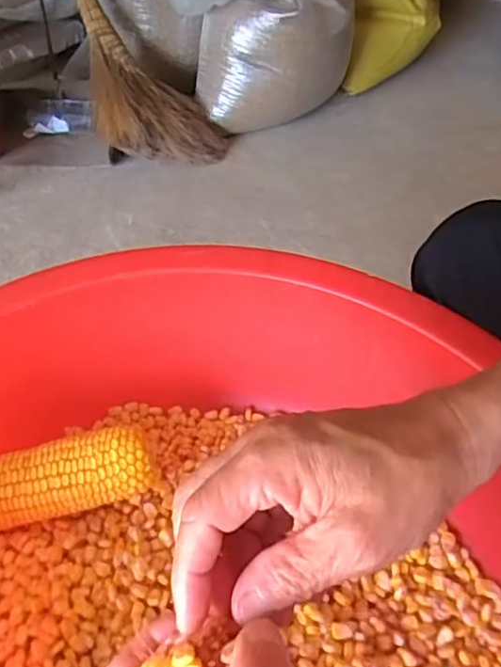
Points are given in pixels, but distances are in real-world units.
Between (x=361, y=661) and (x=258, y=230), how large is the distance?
91.4 cm

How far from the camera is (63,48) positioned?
1638mm

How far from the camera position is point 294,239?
1.217 m

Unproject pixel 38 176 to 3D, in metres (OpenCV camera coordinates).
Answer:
(-0.488, -0.361, 1.314)

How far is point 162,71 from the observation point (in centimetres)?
139.6

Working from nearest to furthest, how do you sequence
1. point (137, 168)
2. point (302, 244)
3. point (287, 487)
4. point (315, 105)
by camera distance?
1. point (287, 487)
2. point (302, 244)
3. point (137, 168)
4. point (315, 105)

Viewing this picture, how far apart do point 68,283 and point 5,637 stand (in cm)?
23.9

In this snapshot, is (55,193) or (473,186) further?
(473,186)

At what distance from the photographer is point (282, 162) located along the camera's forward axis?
4.470 feet

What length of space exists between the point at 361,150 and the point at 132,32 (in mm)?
639

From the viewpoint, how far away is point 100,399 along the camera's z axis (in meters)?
0.510

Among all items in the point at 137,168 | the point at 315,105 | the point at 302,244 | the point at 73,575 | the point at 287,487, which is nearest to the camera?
the point at 287,487

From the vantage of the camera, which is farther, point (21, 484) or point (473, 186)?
point (473, 186)

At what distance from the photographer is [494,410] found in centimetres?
28.1

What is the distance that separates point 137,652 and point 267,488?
0.093 metres

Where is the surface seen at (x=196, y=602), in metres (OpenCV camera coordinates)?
(-0.022, 0.105, 0.254)

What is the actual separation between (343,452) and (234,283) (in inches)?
8.85

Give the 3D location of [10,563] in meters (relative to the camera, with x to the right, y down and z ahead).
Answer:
(-0.174, 0.164, 0.446)

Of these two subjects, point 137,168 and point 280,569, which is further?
point 137,168

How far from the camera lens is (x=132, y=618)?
411 mm

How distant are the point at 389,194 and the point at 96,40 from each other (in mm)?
769

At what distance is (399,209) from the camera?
1.327 metres

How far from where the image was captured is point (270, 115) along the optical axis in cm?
145.4
